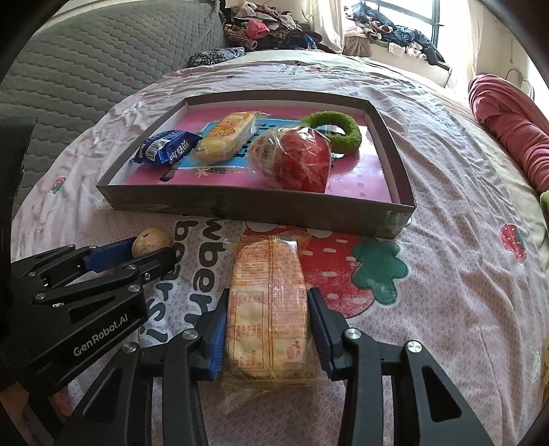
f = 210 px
If a cloth were dragged sideways across the view toward the left, which would be the final one it met, the walnut or the orange cracker packet at (269,309)? Answer: the walnut
Suppose the orange cracker packet at (269,309) and the walnut traded spots. Would the orange cracker packet at (269,309) then be nearer the camera than the walnut? Answer: no
Turn the image a quarter turn counterclockwise. Which of the walnut or the orange cracker packet at (269,309) would then be further right? Answer: the orange cracker packet
In standard pixel coordinates, does the walnut have a smaller x-coordinate than the orange cracker packet at (269,309)? Answer: yes
